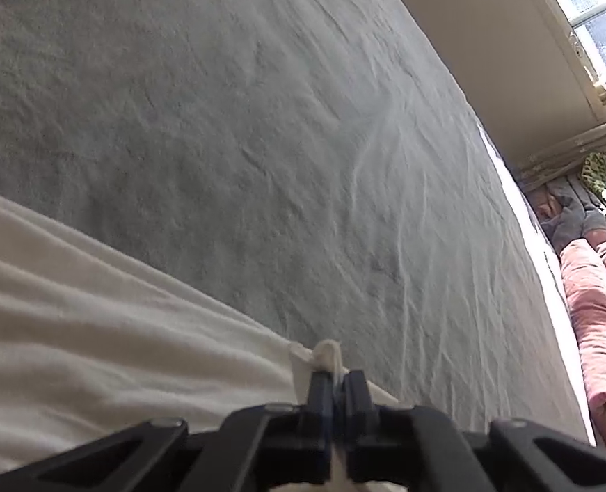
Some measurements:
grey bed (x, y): (133, 48)
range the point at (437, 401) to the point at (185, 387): 9.9 in.
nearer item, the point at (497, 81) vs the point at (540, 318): The point at (540, 318).
